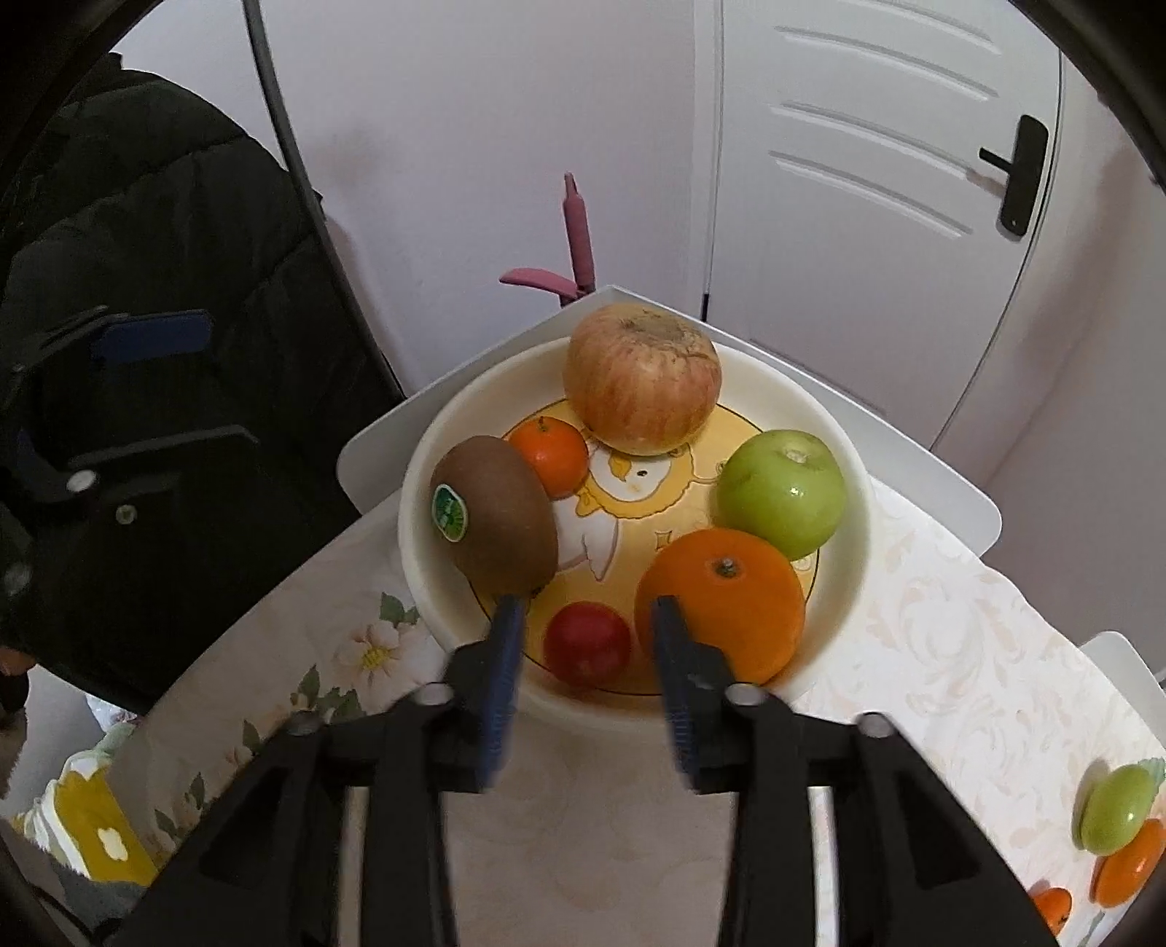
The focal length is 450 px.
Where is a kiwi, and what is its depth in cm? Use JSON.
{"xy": [500, 521], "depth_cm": 15.0}
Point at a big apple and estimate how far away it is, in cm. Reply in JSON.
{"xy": [641, 379], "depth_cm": 16.6}
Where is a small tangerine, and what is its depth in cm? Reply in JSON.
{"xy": [549, 451], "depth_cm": 18.1}
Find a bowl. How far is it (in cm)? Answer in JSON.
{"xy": [849, 583], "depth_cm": 14.6}
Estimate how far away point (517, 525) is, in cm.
15.1
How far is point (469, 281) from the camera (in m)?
0.681
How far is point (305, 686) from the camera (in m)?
0.155
